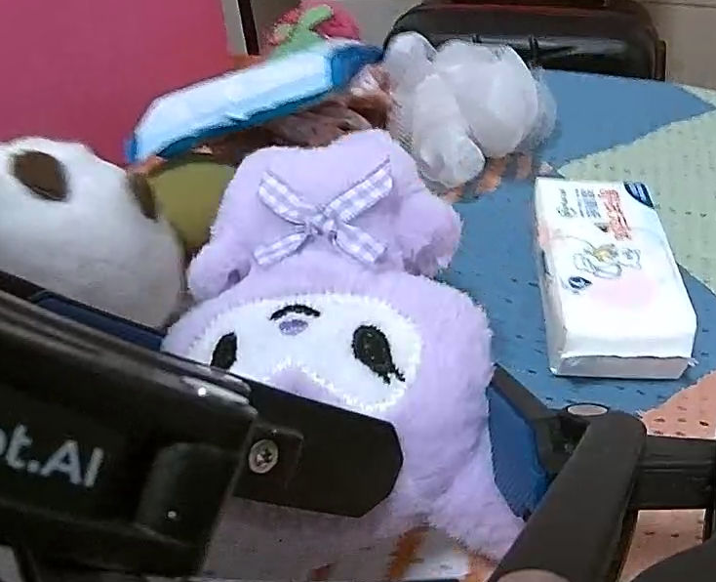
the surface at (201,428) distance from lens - 73 millimeters
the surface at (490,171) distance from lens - 305 millimeters
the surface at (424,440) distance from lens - 124 millimeters
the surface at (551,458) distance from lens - 108 millimeters
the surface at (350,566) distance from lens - 163 millimeters
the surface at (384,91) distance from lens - 282 millimeters
